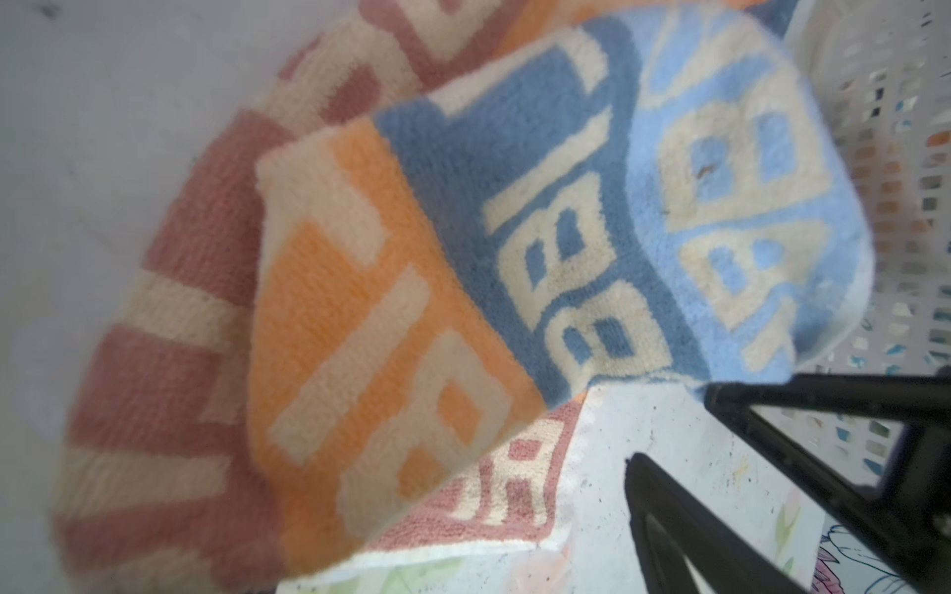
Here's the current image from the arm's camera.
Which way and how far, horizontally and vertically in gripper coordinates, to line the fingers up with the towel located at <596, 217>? The in-plane displacement from the gripper axis to the towel located at <596, 217> amounts to 1.3 in right and 2.6 in up.
